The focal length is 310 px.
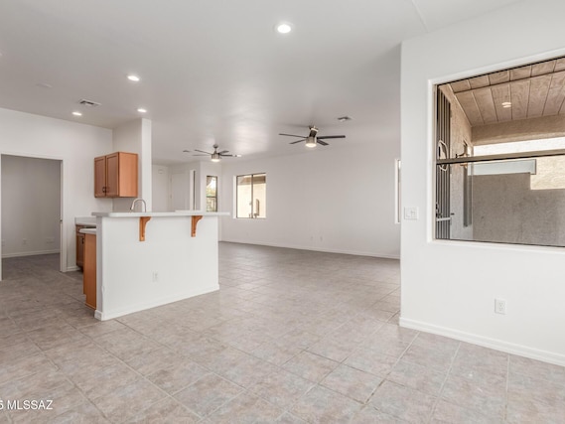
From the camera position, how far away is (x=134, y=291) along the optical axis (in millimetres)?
3502

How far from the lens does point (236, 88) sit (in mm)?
4126

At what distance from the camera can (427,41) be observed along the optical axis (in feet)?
9.32

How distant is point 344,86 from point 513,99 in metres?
2.04

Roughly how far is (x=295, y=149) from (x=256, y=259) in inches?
124

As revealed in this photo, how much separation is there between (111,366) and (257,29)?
300 cm

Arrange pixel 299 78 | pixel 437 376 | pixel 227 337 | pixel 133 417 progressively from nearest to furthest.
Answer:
1. pixel 133 417
2. pixel 437 376
3. pixel 227 337
4. pixel 299 78

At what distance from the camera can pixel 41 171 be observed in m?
8.01

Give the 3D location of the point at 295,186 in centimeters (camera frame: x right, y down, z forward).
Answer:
(38, -75, 896)

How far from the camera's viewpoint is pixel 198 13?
2545 millimetres

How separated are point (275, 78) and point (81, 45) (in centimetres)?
204

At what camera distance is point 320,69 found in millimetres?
3557

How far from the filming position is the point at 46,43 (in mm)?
2972

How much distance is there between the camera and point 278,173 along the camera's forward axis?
936 cm

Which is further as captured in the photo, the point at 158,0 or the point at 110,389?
the point at 158,0

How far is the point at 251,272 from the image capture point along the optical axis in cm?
559

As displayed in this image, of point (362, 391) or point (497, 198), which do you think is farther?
point (497, 198)

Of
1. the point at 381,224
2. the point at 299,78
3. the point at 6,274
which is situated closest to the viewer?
the point at 299,78

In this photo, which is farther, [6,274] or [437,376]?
[6,274]

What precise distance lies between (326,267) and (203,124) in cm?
363

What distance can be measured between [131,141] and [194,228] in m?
2.67

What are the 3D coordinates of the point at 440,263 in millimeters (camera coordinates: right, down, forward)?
(1429, 468, 2766)

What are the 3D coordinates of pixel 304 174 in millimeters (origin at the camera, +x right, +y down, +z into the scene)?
(623, -1074, 8737)
